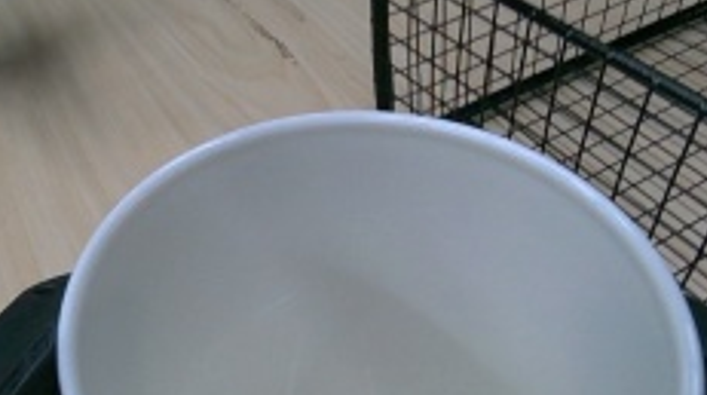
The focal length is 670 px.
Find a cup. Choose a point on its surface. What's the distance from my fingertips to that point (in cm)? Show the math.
Where the fingertips would meet: at (336, 298), depth: about 11.2 cm
Cup: at (377, 365), depth: about 11.5 cm
Forward = object depth - fingertip depth = 11.5 - 11.2 = 0.3 cm
Right of the fingertips: about 0.7 cm
Down from the fingertips: about 1.2 cm
Straight-line distance = sqrt(forward^2 + right^2 + down^2) = sqrt(0.3^2 + 0.7^2 + 1.2^2) = 1.4 cm
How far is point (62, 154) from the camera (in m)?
0.325
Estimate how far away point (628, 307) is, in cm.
7.4
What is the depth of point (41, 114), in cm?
35.0
